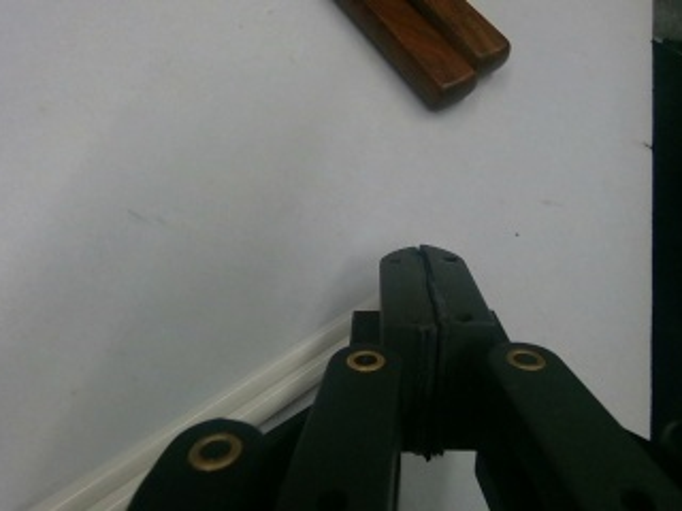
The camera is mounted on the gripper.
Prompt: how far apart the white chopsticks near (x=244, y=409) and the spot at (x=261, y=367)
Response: 1.0 centimetres

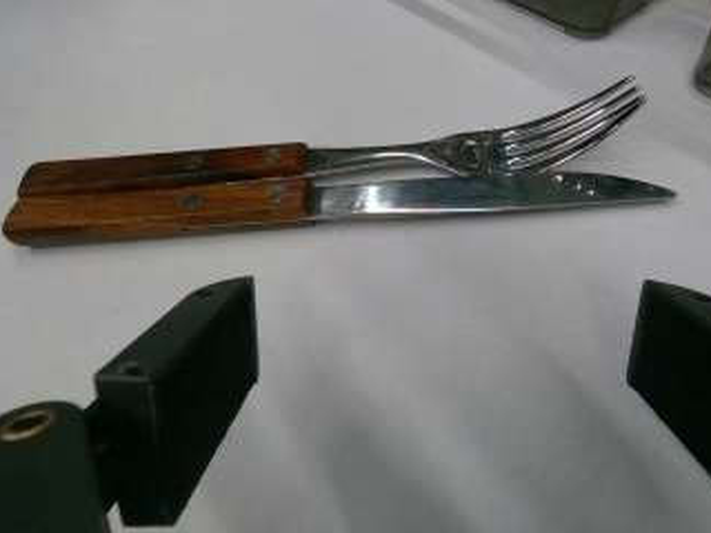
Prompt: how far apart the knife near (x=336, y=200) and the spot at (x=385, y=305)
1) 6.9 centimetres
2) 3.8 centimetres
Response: 2

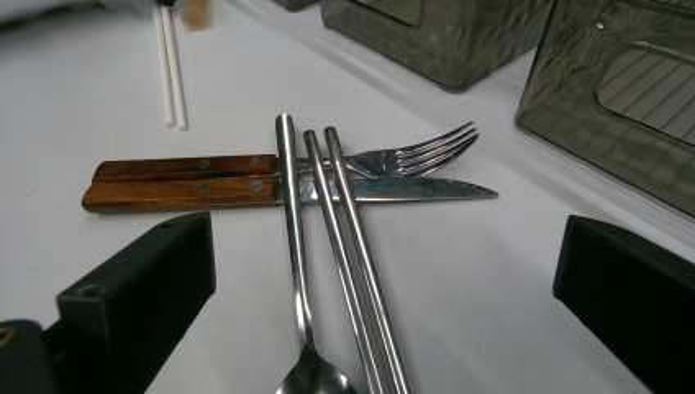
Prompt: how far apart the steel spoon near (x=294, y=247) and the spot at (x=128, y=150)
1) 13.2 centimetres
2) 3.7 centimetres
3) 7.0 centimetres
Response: 1

